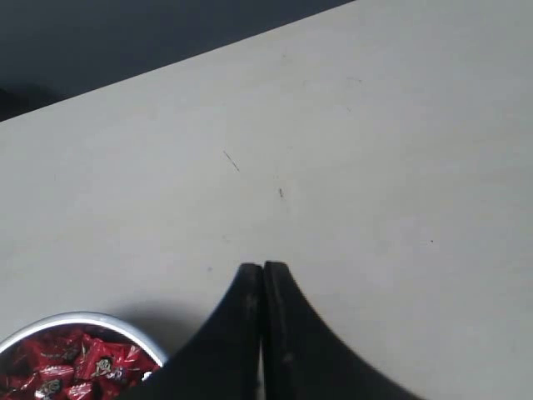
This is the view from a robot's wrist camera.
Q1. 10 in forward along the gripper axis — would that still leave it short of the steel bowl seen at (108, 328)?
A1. No

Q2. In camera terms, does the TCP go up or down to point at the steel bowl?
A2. down

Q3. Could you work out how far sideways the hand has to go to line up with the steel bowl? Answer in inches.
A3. left 4.2

